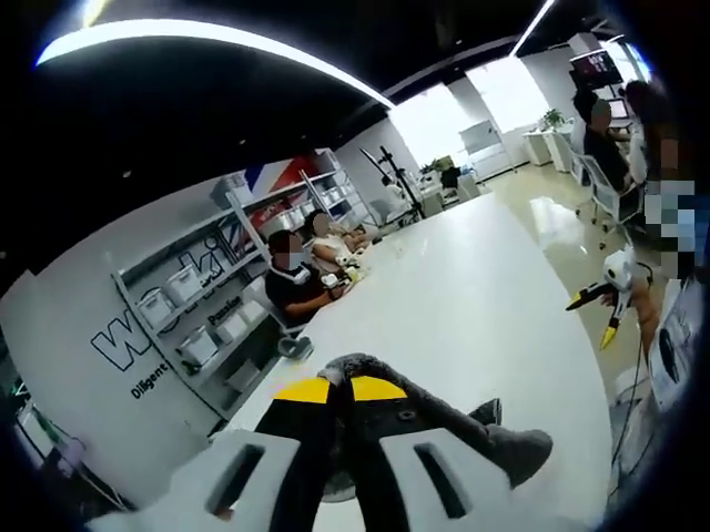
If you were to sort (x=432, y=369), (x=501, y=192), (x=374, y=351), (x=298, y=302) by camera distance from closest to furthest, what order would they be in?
(x=432, y=369)
(x=374, y=351)
(x=298, y=302)
(x=501, y=192)

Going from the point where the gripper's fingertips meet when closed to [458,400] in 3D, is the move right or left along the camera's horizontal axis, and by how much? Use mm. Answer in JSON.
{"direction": "right", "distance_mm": 252}

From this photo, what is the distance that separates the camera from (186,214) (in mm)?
2339

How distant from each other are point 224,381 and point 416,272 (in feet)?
7.52

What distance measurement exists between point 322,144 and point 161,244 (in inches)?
165.96

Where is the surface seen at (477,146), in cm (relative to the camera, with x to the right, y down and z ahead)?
(311.7, -294.6, 450.0)

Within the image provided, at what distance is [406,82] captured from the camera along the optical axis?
3689 millimetres

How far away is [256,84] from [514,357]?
9.832 ft

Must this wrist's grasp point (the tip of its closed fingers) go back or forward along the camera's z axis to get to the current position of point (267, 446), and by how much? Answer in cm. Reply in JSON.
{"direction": "back", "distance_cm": 6.6}

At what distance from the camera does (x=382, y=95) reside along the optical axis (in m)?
3.38

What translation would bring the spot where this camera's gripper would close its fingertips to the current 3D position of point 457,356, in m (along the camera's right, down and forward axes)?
(0.290, 0.183, 0.418)

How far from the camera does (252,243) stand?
299.6cm

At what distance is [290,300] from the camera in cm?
154.7

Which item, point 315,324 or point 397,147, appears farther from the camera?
point 397,147

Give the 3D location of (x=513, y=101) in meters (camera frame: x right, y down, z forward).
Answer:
(4.052, -4.123, 3.555)

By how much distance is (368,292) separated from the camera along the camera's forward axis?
1236 millimetres

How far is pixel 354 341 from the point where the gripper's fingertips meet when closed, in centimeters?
79.0

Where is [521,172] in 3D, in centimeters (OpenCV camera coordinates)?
(412.7, -229.0, 410.9)

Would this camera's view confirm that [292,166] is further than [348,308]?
Yes

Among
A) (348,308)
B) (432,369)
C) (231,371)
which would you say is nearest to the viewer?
(432,369)

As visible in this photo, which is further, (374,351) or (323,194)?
(323,194)

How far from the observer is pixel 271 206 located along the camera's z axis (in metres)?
3.45

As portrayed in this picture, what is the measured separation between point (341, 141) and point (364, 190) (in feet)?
4.68

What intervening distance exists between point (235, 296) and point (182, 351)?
1.04 metres

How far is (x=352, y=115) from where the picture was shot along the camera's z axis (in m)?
4.32

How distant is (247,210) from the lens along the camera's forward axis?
2.73 meters

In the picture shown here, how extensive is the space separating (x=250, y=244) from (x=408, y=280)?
2.52m
